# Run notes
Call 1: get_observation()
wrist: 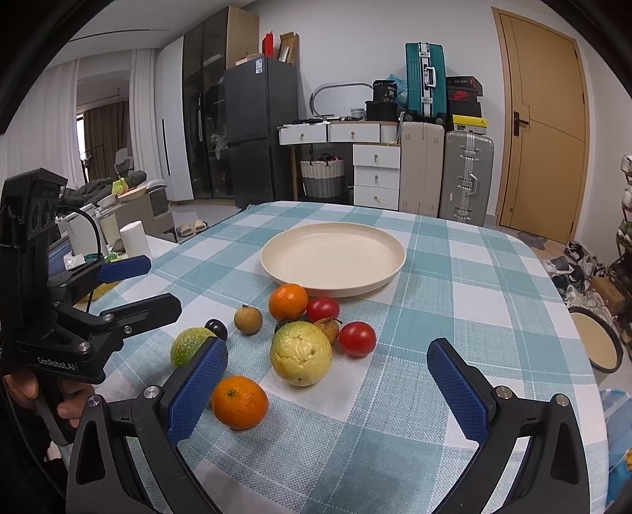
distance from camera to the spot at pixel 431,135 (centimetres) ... 143.2
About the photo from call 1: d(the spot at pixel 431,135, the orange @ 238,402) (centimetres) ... 187.4
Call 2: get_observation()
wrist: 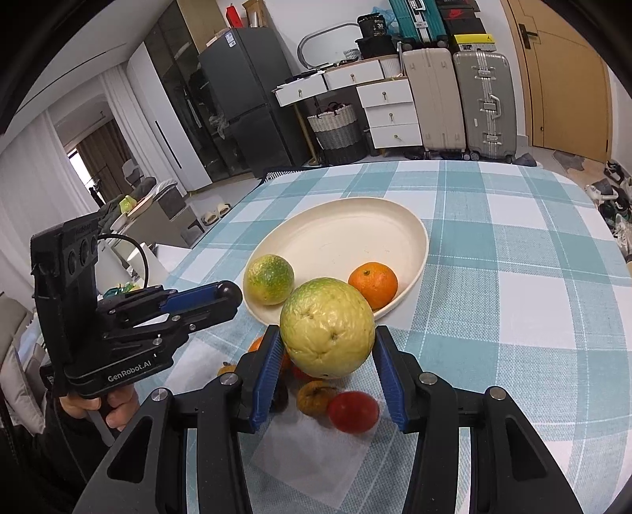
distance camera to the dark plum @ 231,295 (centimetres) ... 17.9
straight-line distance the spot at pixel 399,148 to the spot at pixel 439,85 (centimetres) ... 66.1
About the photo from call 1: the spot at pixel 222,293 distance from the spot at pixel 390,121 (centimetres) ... 190.2
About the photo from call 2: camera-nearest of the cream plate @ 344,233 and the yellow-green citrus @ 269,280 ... yellow-green citrus
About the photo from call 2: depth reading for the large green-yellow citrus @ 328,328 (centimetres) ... 10.2
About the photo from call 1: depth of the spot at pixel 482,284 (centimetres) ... 31.1
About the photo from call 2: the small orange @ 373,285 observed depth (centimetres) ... 20.1
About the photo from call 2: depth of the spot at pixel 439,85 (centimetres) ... 108.6
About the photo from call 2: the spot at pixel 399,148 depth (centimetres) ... 169.2
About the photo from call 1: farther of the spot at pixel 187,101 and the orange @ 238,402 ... spot at pixel 187,101
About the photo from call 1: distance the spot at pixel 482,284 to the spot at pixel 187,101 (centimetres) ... 351.8
